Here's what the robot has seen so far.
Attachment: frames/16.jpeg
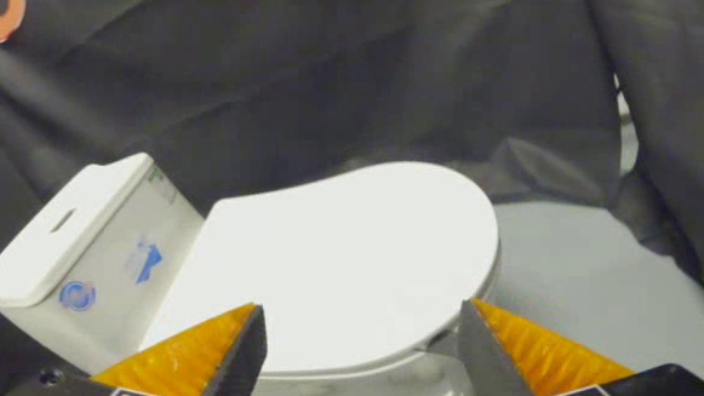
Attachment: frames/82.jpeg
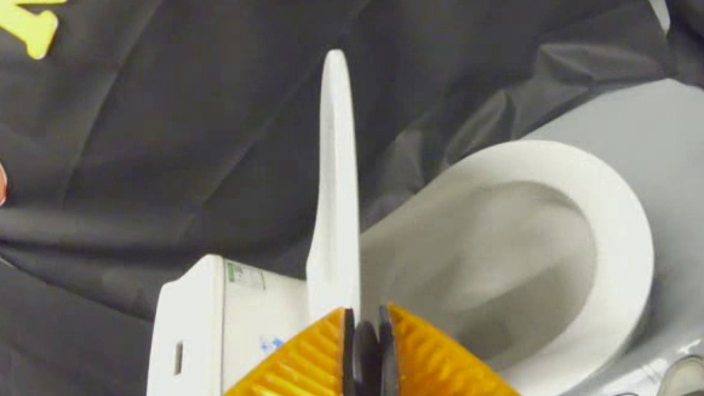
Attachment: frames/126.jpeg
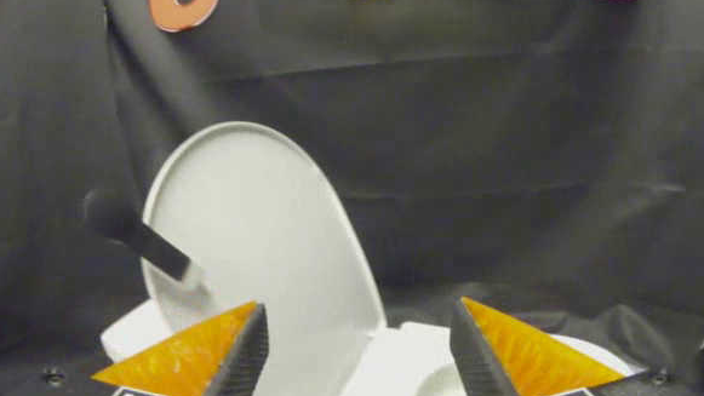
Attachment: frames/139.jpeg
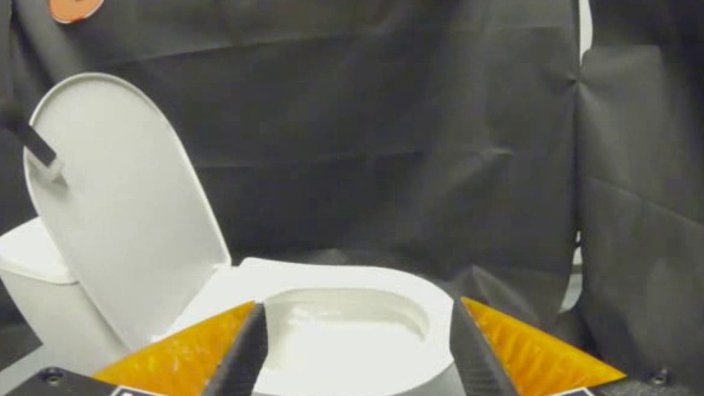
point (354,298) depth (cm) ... 62.0
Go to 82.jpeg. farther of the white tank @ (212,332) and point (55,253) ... point (55,253)
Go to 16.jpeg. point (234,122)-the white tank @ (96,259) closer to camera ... white tank @ (96,259)
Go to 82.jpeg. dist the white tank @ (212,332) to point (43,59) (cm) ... 80.6
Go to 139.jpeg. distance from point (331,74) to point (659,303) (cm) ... 106.2
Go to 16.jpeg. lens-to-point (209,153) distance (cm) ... 114.8
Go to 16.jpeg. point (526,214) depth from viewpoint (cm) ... 99.9
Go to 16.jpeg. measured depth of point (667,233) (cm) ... 68.2
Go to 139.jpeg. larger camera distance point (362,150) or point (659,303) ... point (362,150)
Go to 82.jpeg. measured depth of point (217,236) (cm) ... 121.0
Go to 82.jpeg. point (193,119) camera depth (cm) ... 88.4
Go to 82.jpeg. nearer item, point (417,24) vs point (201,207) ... point (417,24)
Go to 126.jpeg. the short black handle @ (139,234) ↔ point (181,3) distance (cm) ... 108.0
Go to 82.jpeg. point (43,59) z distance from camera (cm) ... 64.5
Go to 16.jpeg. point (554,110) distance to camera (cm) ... 87.8
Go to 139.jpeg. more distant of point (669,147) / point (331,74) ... point (331,74)
